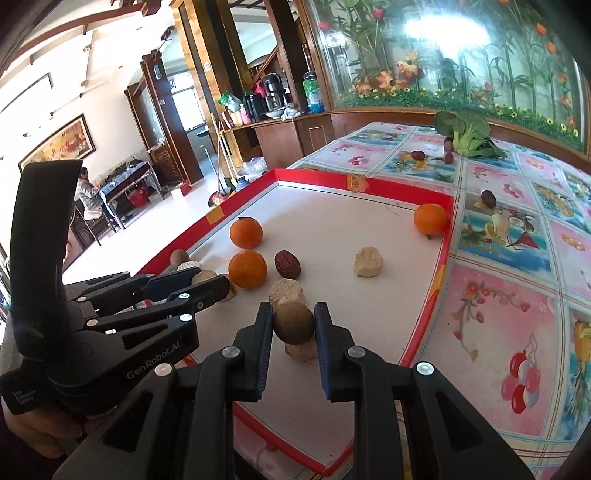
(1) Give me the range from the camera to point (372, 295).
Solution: Looks like 0.16 meters.
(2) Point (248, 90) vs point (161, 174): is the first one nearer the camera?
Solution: yes
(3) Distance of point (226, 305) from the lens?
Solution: Its depth is about 0.19 meters.
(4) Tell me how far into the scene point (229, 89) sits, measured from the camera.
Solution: It's about 1.65 meters away.
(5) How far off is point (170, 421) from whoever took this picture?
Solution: Somewhere near 0.05 meters.
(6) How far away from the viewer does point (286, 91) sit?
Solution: It's about 1.52 meters away.
